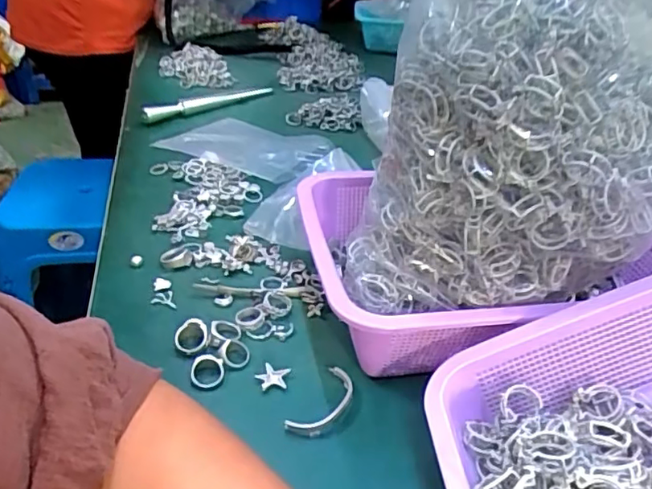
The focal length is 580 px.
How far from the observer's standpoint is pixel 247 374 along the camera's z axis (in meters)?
0.420

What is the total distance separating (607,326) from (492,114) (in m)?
0.156

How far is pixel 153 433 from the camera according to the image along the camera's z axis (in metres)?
0.274

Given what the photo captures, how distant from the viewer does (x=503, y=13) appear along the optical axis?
321mm

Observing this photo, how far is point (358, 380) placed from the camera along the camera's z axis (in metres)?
0.424

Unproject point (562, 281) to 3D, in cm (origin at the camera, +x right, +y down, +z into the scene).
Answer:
(15.8, 2.5, 37.7)

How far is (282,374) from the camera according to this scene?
41.9 cm

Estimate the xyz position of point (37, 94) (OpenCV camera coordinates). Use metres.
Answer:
(-1.226, -0.638, 2.522)

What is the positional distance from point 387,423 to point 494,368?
85 mm

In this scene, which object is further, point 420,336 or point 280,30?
point 280,30

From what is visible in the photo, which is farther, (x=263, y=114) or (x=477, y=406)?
(x=263, y=114)

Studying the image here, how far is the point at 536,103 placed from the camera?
0.308 m

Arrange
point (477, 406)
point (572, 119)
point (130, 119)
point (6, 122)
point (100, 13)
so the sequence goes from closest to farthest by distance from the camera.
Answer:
point (572, 119) < point (477, 406) < point (130, 119) < point (100, 13) < point (6, 122)

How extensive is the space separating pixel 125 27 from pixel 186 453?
1016 millimetres

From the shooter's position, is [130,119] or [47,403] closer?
[47,403]

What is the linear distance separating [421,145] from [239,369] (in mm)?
207

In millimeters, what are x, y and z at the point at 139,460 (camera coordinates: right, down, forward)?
(-83, 96, 261)

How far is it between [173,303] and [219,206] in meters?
0.158

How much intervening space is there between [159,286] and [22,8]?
0.873 meters

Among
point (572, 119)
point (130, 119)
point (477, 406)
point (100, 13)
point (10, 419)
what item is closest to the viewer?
point (10, 419)

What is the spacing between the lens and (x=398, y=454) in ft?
1.228

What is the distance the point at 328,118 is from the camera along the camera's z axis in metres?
0.812

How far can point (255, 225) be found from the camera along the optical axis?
55.6cm
